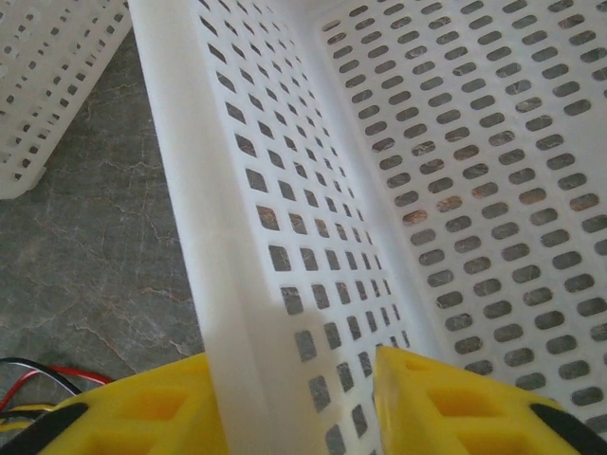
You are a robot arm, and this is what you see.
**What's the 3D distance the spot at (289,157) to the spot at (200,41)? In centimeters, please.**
I get 4 centimeters.

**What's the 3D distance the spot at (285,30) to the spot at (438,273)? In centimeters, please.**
I get 14 centimeters.

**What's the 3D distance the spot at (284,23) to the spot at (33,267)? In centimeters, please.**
I get 21 centimeters.

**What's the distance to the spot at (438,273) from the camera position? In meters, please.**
Approximately 0.16 meters.

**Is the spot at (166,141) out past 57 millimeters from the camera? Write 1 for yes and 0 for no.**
1

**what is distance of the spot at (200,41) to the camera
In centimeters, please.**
Looks like 9 centimeters.

